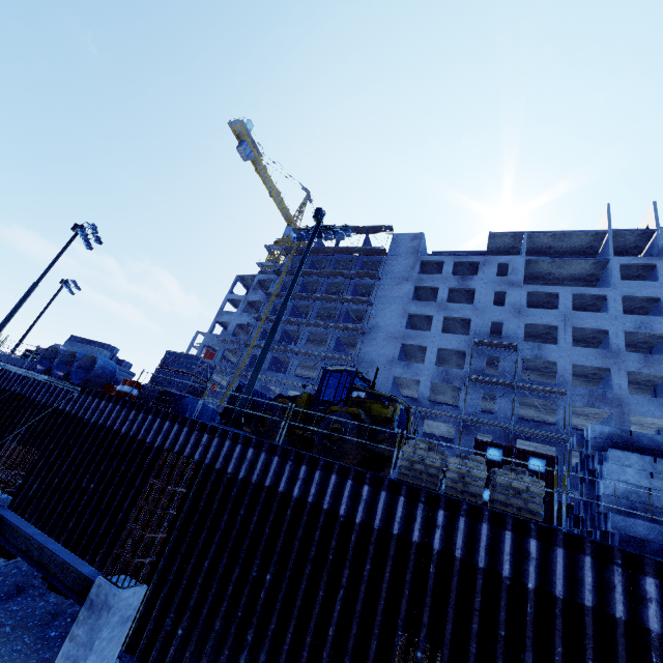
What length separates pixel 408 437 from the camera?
1300 centimetres

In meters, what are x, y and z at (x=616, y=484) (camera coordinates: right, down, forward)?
(6.64, 3.55, 7.71)

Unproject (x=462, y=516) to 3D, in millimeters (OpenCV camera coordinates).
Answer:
(3215, 4537, 8133)

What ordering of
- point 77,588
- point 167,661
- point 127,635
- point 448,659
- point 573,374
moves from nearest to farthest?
point 77,588 < point 448,659 < point 167,661 < point 127,635 < point 573,374

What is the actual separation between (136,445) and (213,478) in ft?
13.1

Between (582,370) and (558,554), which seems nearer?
(558,554)

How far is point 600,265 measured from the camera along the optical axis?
35500 mm

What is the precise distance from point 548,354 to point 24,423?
1530 inches

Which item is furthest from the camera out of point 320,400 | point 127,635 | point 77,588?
point 320,400

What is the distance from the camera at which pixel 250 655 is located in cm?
823

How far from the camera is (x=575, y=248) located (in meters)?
39.2

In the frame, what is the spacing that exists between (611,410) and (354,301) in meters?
27.0

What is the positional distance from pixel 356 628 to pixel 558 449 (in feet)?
90.4

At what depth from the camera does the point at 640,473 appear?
796 centimetres

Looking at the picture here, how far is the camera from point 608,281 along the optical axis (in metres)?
34.2

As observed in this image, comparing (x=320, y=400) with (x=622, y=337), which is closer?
(x=320, y=400)

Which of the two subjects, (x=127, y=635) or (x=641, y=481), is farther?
(x=127, y=635)

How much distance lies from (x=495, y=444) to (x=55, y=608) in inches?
916

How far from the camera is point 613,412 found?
91.5ft

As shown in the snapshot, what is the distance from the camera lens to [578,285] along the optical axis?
38875 millimetres

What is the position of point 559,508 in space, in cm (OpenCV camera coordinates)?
(1364, 1055, 1980)

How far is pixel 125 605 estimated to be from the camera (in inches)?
222

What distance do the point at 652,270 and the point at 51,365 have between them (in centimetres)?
5142
